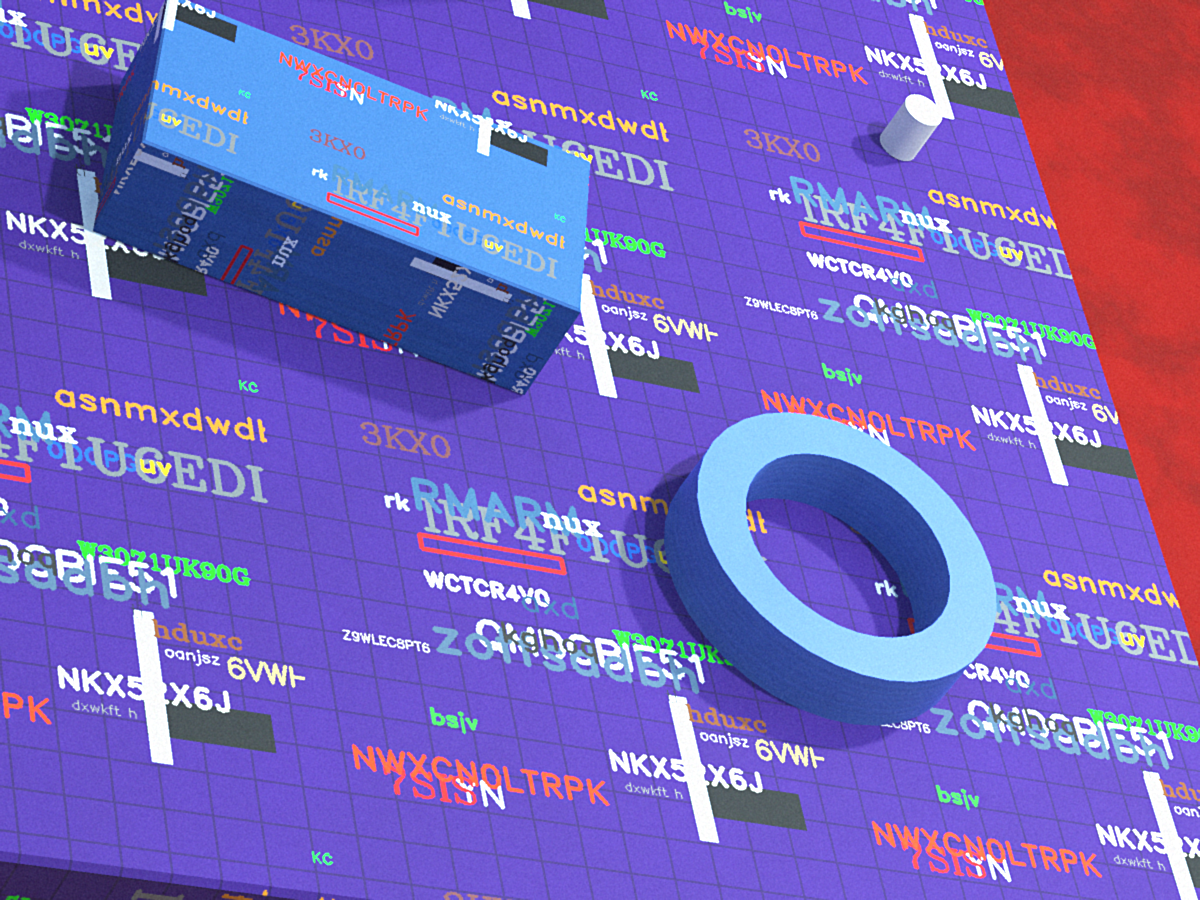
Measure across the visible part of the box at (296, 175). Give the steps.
Real size ≈ 16.2 cm
Edges: (116, 106), (581, 284)
Apparent size = √((581 - 116)² + (284 - 106)²) = 498 px
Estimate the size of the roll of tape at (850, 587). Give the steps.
Real size ≈ 11.0 cm
Edges: (699, 460), (958, 678)
Apparent size = √((958 - 699)² + (678 - 460)²) = 339 px
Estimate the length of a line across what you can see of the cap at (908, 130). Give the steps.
Real size ≈ 2.4 cm
Edges: (891, 154), (930, 101)
Apparent size = √((930 - 891)² + (154 - 101)²) = 66 px
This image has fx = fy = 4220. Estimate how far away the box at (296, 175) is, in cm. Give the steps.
Distance = focal length · real size / apparent size = 4220 · 16.2 / 498 = 137.3 cm
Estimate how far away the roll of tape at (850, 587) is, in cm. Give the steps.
Distance = focal length · real size / apparent size = 4220 · 11.0 / 339 = 136.9 cm
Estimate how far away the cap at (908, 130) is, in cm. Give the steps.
Distance = focal length · real size / apparent size = 4220 · 2.4 / 66 = 153.5 cm
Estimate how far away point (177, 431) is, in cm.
130.5
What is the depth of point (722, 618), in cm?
134.7
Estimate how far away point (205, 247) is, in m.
1.348
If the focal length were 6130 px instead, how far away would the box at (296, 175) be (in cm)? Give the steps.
Distance = focal length · real size / apparent size = 6130 · 16.2 / 498 = 199.4 cm
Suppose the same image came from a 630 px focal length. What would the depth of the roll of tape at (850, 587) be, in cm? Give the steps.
Distance = focal length · real size / apparent size = 630 · 11.0 / 339 = 20.4 cm
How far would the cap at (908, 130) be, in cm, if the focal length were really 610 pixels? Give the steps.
Distance = focal length · real size / apparent size = 610 · 2.4 / 66 = 22.2 cm
